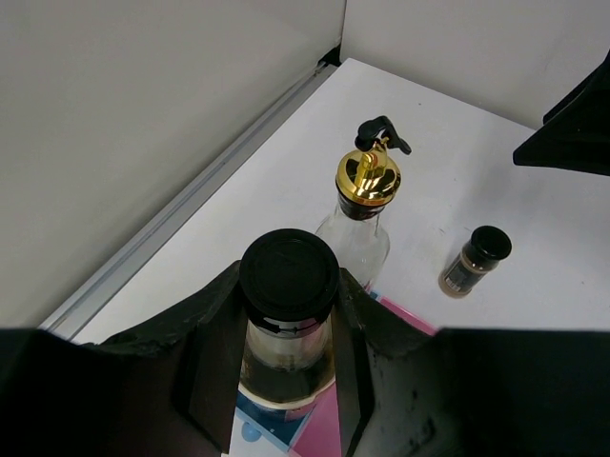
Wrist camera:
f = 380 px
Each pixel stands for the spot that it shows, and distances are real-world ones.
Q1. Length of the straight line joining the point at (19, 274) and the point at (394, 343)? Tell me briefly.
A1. Roughly 17.1in in a straight line.

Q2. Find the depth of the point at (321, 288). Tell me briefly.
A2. Somewhere near 4.4in.

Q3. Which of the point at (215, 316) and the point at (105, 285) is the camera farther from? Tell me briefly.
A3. The point at (105, 285), I'd say.

